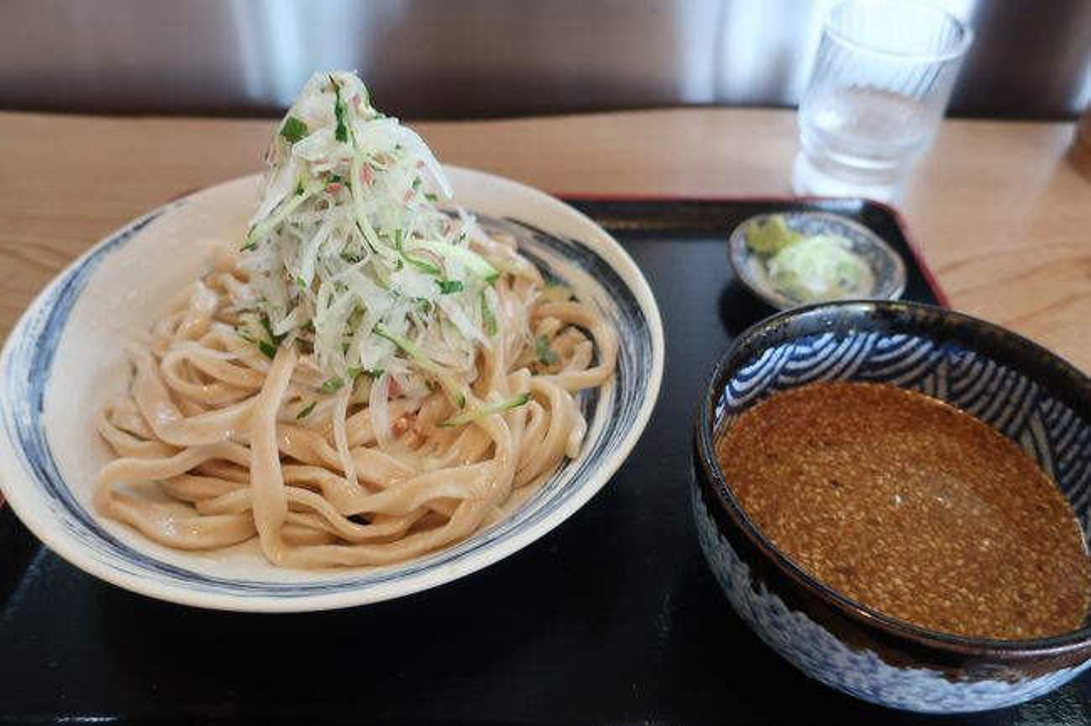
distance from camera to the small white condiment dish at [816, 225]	51.0 cm
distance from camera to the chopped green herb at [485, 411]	38.3 cm
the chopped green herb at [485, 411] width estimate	0.4 cm
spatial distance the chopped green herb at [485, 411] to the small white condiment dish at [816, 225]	20.7 cm
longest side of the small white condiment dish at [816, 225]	7.6 cm
